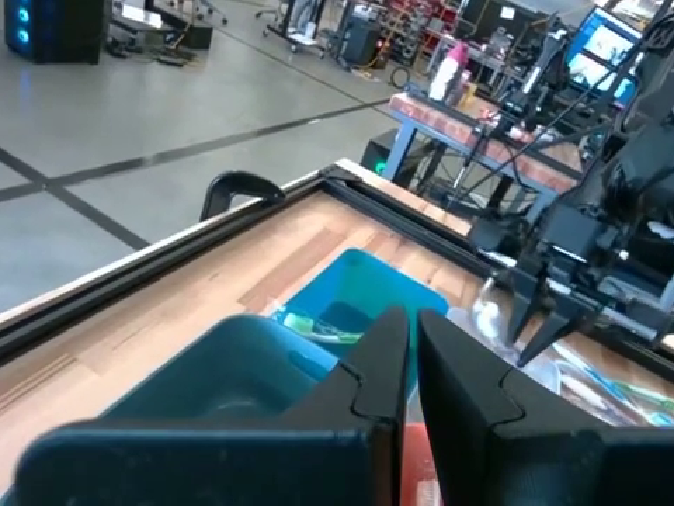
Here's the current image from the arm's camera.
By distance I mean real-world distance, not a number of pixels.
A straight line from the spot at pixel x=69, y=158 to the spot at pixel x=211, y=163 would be 71 cm long.
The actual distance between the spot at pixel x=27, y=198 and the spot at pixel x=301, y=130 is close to 218 cm.
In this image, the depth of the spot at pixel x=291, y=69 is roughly 524 cm.
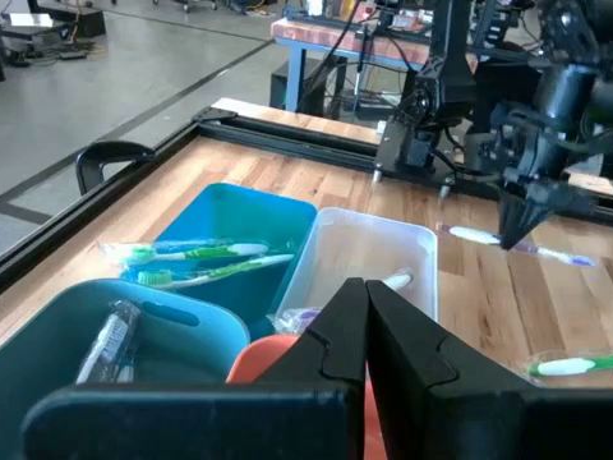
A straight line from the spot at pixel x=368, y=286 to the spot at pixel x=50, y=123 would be 306 cm long.
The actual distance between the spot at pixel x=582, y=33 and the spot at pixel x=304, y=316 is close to 35 cm.
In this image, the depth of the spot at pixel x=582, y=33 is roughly 36 cm.
